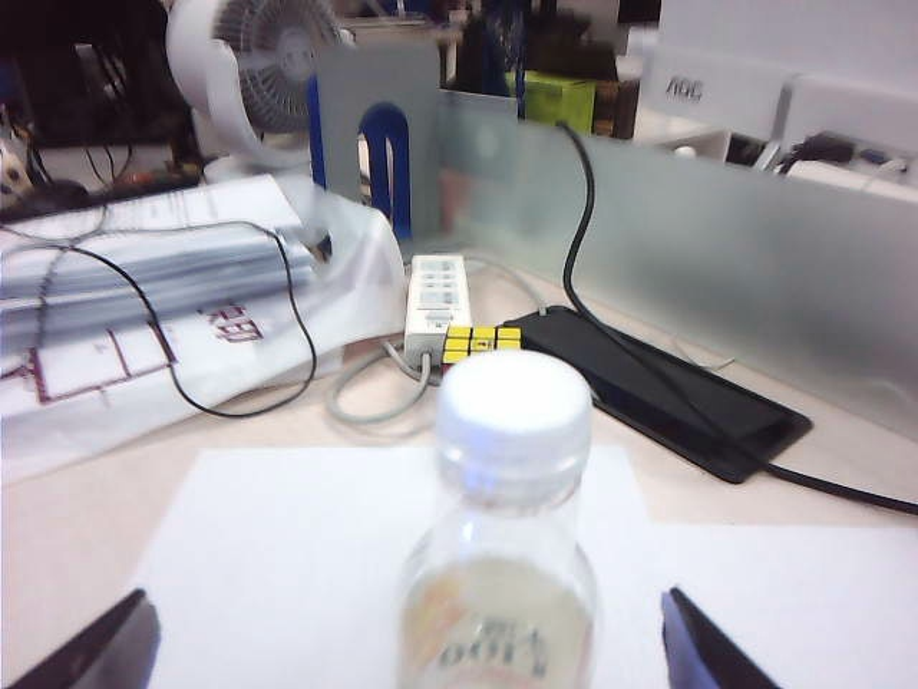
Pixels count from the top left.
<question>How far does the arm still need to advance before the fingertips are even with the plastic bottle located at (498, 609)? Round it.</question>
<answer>0.05 m.</answer>
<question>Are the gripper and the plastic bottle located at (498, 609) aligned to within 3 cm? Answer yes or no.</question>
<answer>No.</answer>
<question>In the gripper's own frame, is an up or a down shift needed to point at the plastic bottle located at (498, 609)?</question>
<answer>Down.</answer>
